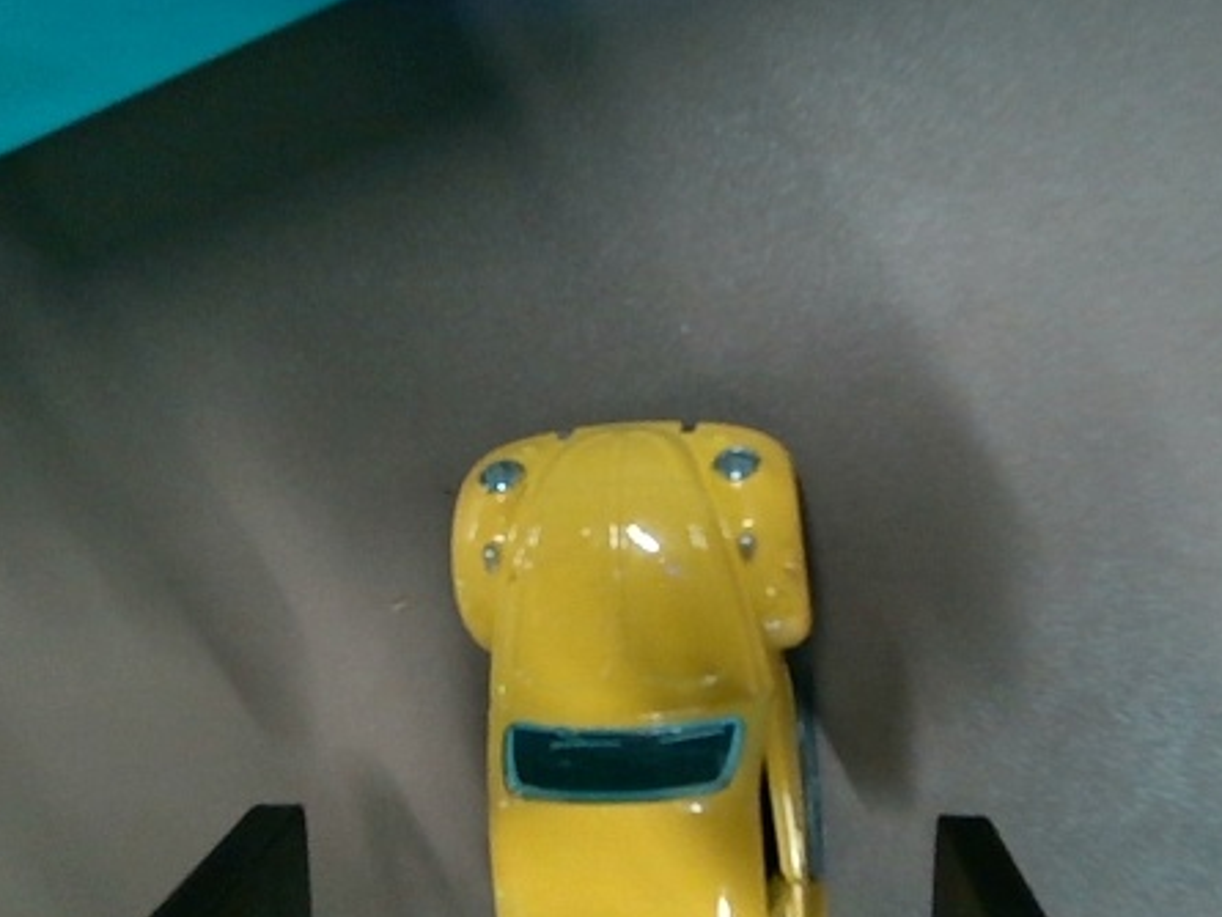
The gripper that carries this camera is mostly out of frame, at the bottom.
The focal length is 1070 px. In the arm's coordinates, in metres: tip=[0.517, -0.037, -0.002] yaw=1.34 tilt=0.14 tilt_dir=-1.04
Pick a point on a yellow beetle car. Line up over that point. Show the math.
Yellow beetle car: at (630, 569)
Where the gripper would land: (622, 875)
Offset right in the picture ≈ 0.005 m
Offset up in the picture ≈ 0.055 m
Picture right, in the arm's axes = (cos(yaw), sin(yaw)) = (cos(1.34), sin(1.34)) = (0.229, 0.973)
Picture up, in the arm's axes = (-sin(yaw), cos(yaw)) = (-0.973, 0.229)
Move = offset right × picture right + offset up × picture up = 0.005 × (0.229, 0.973) + 0.055 × (-0.973, 0.229) = (-0.052, 0.017) m
Target = tip + move = (0.517, -0.037) + (-0.052, 0.017) = (0.465, -0.020) m
Length of the move = √((-0.052)² + 0.017²) = 0.055 m
Lined up before moving (within 0.02 m)? 0.055 ≥ 0.02, so no
